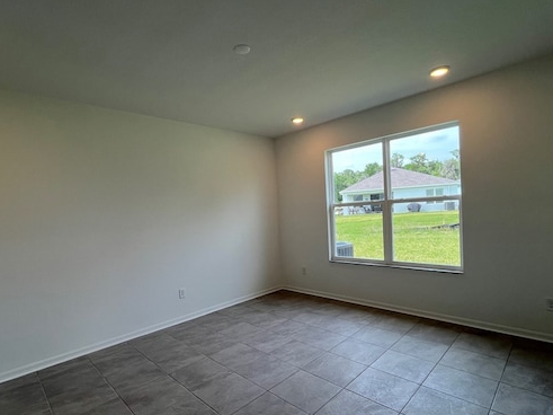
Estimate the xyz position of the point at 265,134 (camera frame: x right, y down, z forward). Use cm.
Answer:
(-21, -118, 484)

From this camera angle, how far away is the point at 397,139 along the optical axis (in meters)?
3.85

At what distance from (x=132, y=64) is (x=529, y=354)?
13.6ft

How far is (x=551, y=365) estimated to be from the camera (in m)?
2.38

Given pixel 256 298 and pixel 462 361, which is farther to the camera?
pixel 256 298

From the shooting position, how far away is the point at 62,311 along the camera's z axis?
268 centimetres

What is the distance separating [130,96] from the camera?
2922 millimetres

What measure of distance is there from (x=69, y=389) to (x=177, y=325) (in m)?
1.40

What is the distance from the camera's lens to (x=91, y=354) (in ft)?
9.08

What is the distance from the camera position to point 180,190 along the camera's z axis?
3771 millimetres

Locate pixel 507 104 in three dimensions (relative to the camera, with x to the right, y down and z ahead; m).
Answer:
(2.20, -0.98, 3.01)

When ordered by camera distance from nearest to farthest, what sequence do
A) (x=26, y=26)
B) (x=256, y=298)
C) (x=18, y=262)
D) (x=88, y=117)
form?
(x=26, y=26)
(x=18, y=262)
(x=88, y=117)
(x=256, y=298)

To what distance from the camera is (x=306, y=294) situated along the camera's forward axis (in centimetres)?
466

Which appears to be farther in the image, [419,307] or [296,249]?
[296,249]

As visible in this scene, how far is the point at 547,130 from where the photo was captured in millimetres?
2823

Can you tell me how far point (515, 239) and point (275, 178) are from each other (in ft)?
10.7

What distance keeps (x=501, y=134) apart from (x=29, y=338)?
494cm

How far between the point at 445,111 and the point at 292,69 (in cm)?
185

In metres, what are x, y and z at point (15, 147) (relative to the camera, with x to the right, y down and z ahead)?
(-2.43, -0.56, 2.54)

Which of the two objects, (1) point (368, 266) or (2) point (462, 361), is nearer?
(2) point (462, 361)

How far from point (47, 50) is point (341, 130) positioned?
11.0ft

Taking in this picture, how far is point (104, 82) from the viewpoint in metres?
2.59

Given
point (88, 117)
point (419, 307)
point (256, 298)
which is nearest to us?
point (88, 117)
